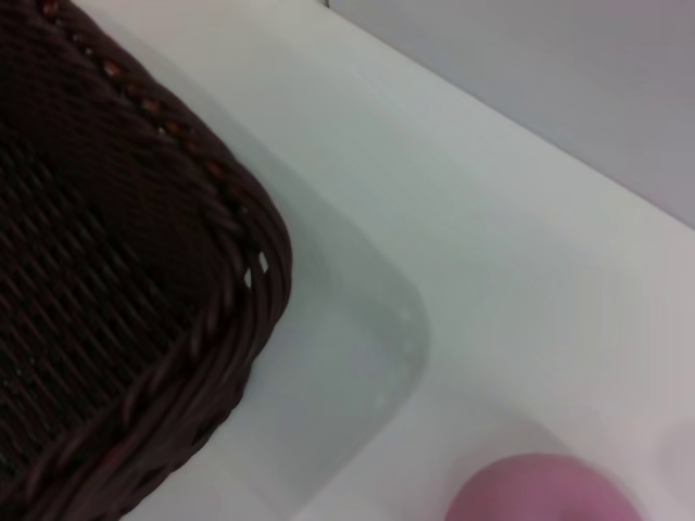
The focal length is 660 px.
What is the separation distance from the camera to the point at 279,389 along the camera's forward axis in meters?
0.307

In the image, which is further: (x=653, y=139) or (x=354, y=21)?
(x=354, y=21)

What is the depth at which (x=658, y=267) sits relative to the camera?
0.310 metres

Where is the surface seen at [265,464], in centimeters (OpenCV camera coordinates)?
(-4.1, 9.2, 30.0)

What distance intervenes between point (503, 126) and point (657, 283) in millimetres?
110

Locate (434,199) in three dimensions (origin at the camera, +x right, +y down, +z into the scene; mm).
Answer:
(41, -32, 334)

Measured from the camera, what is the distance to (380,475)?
29.2cm

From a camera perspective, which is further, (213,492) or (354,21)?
(354,21)

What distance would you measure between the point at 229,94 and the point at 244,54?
2.9cm

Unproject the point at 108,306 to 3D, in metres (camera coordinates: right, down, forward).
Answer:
(-0.125, 0.023, 0.336)

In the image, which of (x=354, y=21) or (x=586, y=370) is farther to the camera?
(x=354, y=21)

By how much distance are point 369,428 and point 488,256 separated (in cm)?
9.9

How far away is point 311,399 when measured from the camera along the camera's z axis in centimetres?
30.4

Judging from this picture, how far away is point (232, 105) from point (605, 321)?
224 mm

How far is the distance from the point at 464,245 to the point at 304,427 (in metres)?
0.116

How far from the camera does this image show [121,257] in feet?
1.149

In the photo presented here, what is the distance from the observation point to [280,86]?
1.213 feet

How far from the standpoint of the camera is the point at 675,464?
28.0 cm

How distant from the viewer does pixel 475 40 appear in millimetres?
322

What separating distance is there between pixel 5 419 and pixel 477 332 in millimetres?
228

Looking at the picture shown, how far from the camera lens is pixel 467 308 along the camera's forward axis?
31.1 centimetres
